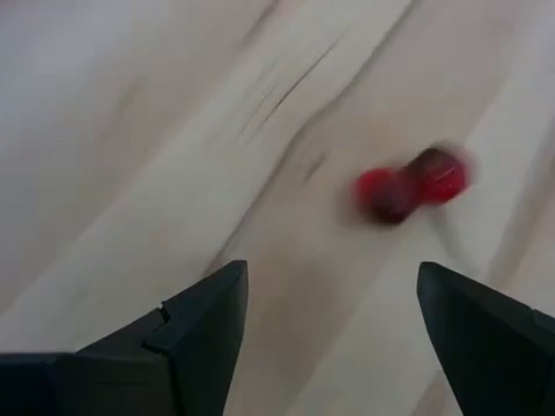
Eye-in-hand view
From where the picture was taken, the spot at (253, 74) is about 5 inches away.
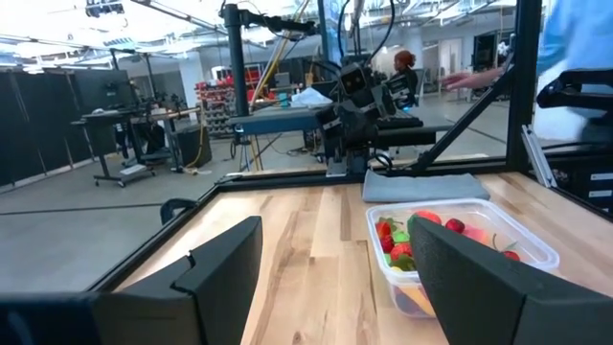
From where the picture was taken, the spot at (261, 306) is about 15 inches away.
